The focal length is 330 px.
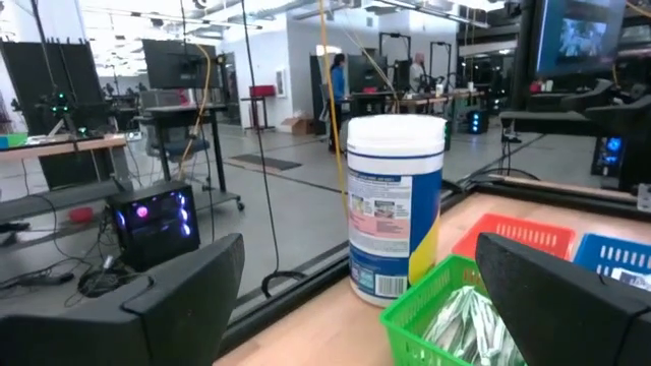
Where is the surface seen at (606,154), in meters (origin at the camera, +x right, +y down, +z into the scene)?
(2.468, -0.290, 2.886)

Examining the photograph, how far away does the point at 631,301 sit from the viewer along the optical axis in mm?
61

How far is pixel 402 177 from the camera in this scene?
32.5cm

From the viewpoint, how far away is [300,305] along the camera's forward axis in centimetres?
39.3

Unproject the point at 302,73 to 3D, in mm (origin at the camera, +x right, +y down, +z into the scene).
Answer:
(-454, -1997, 5813)

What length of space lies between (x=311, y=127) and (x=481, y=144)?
2842 mm

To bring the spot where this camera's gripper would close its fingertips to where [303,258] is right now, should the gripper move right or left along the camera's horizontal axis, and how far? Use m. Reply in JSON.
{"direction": "left", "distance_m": 0.158}

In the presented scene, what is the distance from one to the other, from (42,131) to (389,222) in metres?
2.78

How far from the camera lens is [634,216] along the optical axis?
0.58 meters

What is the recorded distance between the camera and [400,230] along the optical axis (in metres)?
0.34

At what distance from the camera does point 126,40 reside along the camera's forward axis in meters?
4.16

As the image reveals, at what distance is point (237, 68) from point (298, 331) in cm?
571.4

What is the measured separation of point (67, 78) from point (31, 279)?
138.3 centimetres

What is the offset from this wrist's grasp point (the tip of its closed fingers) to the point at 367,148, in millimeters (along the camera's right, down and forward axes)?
(29, -57, 221)

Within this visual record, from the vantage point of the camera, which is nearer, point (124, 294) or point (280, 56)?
point (124, 294)

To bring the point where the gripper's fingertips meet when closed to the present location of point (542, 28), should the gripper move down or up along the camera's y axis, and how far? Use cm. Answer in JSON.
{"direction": "up", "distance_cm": 39.7}

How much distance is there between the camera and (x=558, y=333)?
7.3 centimetres

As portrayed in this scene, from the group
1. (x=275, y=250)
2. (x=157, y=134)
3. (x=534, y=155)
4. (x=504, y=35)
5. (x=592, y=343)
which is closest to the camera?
(x=592, y=343)

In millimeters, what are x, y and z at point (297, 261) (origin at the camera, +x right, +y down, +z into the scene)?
(-181, 443, 1943)

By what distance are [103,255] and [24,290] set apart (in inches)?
16.07

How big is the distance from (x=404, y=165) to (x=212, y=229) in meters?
2.31

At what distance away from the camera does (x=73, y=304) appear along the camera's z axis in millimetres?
1756

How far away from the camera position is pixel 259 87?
5.90 metres

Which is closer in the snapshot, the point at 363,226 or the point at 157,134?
the point at 363,226

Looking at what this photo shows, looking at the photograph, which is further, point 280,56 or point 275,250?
point 280,56

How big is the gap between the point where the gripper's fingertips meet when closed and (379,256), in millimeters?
257

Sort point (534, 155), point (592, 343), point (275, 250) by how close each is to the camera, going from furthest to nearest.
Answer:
point (534, 155)
point (275, 250)
point (592, 343)
